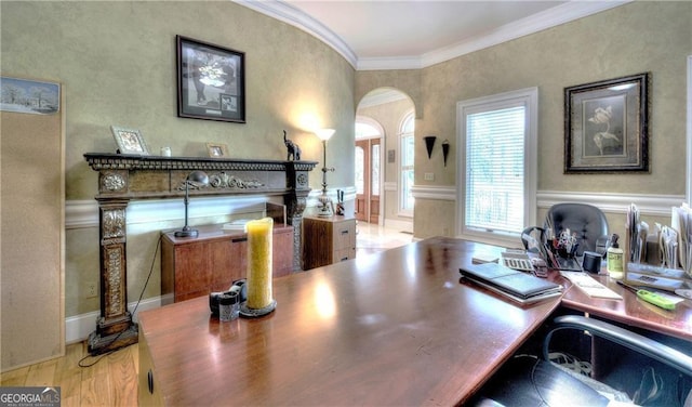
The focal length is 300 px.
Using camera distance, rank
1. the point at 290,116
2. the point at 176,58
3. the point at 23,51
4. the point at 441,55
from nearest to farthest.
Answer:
1. the point at 23,51
2. the point at 176,58
3. the point at 290,116
4. the point at 441,55

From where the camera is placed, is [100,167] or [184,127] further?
[184,127]

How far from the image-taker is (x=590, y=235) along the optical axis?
2.33m

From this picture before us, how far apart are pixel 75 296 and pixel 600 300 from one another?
3.09m

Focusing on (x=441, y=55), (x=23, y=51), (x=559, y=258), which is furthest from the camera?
(x=441, y=55)

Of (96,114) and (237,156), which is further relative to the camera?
(237,156)

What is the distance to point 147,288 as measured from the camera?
2.47 metres

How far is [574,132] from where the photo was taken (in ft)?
10.6

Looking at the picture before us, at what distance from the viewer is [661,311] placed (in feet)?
3.36

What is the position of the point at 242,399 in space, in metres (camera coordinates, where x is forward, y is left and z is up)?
(0.60, 0.21, -0.39)

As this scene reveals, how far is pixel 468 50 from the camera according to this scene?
4.04 meters

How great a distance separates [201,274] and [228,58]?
1.96 meters

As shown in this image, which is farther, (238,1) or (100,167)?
(238,1)

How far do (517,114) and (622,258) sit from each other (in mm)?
2846

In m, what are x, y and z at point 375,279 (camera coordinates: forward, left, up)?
(1.29, -0.13, -0.32)

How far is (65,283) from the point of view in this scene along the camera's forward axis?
2111 mm

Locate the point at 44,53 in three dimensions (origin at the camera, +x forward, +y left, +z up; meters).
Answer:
(2.02, 2.01, 1.00)

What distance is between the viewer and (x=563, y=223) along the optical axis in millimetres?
2488

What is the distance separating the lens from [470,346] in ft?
2.61

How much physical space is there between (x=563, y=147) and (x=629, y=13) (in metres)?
1.31

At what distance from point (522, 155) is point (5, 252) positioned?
15.4ft

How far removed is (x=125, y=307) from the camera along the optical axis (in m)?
2.19

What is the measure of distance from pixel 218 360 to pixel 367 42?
420cm
